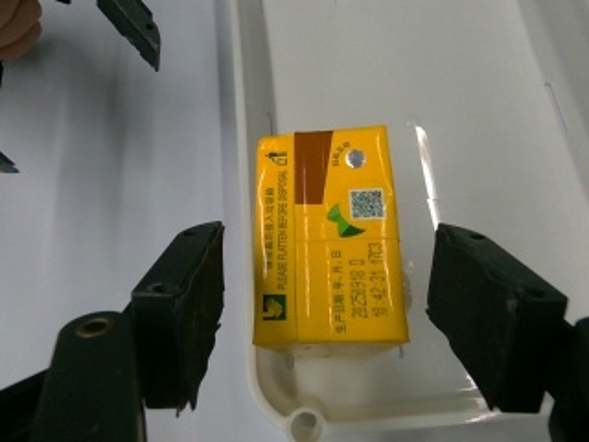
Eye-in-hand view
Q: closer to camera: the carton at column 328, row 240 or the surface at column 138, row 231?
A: the carton at column 328, row 240
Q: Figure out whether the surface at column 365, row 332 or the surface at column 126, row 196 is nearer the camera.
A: the surface at column 365, row 332
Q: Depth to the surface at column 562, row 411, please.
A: approximately 7 centimetres
